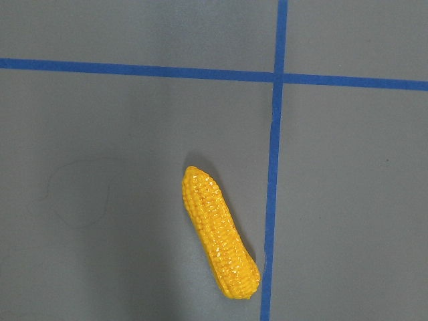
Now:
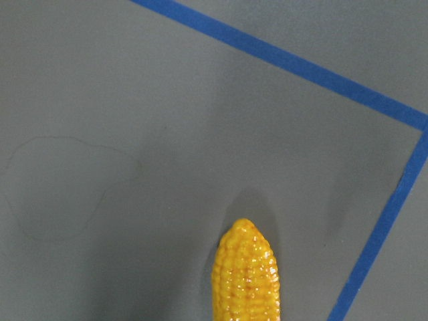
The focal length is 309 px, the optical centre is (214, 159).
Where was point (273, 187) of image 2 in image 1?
[202, 146]
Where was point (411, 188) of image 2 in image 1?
[279, 116]
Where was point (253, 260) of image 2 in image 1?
[200, 184]
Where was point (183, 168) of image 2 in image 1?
[148, 155]
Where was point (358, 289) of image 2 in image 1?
[277, 186]
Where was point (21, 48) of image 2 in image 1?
[33, 123]
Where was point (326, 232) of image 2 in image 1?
[243, 159]
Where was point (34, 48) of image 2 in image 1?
[41, 120]
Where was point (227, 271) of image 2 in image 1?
[189, 195]
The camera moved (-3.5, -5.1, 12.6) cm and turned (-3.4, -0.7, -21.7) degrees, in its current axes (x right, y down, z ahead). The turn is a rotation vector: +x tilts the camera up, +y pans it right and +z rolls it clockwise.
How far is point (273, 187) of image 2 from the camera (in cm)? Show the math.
Match in image 1: (202, 146)
Lens distortion: small
Without the rotation = (202, 146) rotated by (3.4, 0.7, 21.7) degrees = (215, 125)
Parallax in y = 125 - 187 = -62 px
Pixels from centre = 125 - 159 = -34 px
Depth = (focal length × move down - pixels from centre × move ahead) / parallax = (309 × (-5.1) - (-34) × 12.6) / (-62) = (-1575.9 - (-428.4)) / (-62) = -1147.5 / (-62) = 18.5 cm
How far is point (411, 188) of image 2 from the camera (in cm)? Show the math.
Match in image 1: (279, 116)
Lens distortion: small
Without the rotation = (279, 116) rotated by (3.4, 0.7, 21.7) degrees = (298, 126)
Parallax in x = 298 - 411 = -113 px
Pixels from centre = 298 - 214 = 84 px
Depth = (focal length × move right - pixels from centre × move ahead) / parallax = (309 × (-3.5) - 84 × 12.6) / (-113) = (-1081.5 - 1058.4) / (-113) = -2139.9 / (-113) = 18.9 cm
